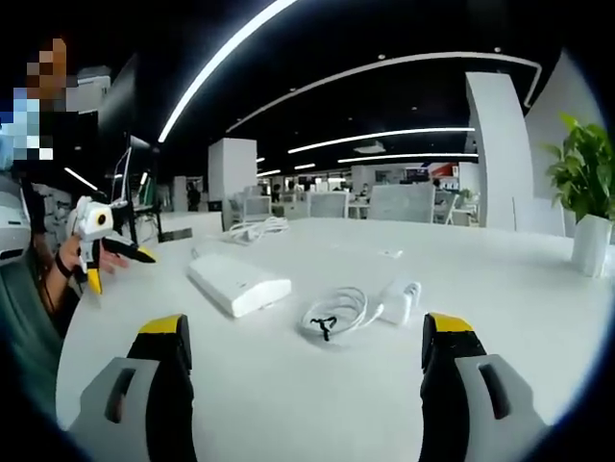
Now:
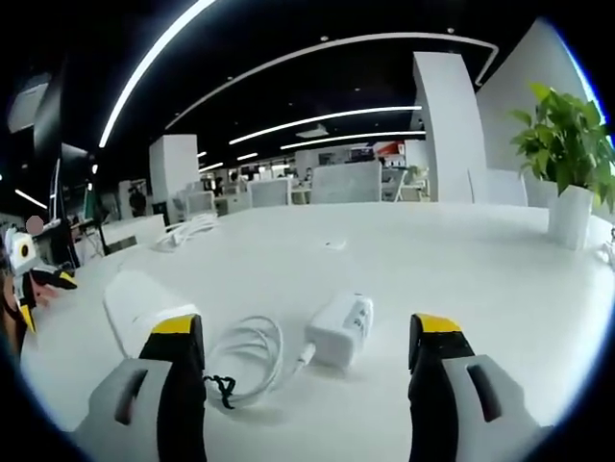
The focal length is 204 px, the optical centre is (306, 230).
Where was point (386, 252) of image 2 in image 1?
[432, 263]
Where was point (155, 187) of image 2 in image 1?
[211, 185]
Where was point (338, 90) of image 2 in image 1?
[396, 108]
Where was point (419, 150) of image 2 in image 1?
[472, 173]
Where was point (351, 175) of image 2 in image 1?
[406, 195]
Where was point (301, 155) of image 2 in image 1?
[357, 170]
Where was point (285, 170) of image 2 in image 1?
[342, 184]
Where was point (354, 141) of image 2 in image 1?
[409, 161]
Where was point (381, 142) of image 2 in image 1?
[435, 163]
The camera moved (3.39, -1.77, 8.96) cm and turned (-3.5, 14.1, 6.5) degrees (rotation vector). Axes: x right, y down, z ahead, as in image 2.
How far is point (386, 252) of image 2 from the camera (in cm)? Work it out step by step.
Same point in image 1: (432, 263)
Lens distortion: too large to triangulate
Estimated depth ≈ 31.6 cm
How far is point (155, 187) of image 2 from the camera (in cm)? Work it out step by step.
Same point in image 1: (211, 185)
Lens distortion: too large to triangulate
Estimated depth ≈ 390.6 cm
